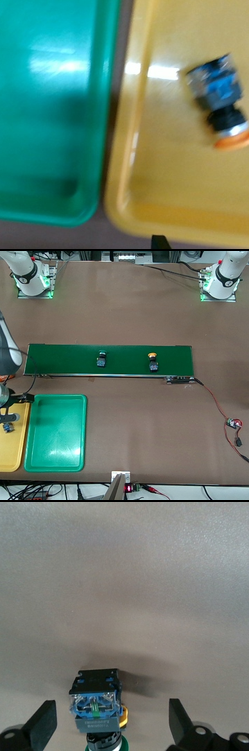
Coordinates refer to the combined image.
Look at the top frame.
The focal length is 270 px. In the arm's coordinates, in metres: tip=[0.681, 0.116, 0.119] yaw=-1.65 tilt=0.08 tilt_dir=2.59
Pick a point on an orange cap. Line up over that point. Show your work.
Orange cap: at (237, 140)
Spot straight below the gripper: (84, 185)
Gap right in the picture ≈ 0.137 m
Gap up in the picture ≈ 0.047 m
Picture right, in the arm's axes = (cos(yaw), sin(yaw)) = (cos(-1.65), sin(-1.65)) = (-0.079, -0.997)
Picture up, in the arm's axes = (-sin(yaw), cos(yaw)) = (0.997, -0.079)
Move = gap right * picture right + gap up * picture up = 0.137 * (-0.079, -0.997) + 0.047 * (0.997, -0.079) = (0.036, -0.140) m
New position = tip + move = (0.681, 0.116) + (0.036, -0.140) = (0.717, -0.024) m
Length of the move = sqrt(0.036^2 + (-0.140)^2) = 0.145 m
Lined up before moving (within 0.02 m)? 0.145 >= 0.02, so no
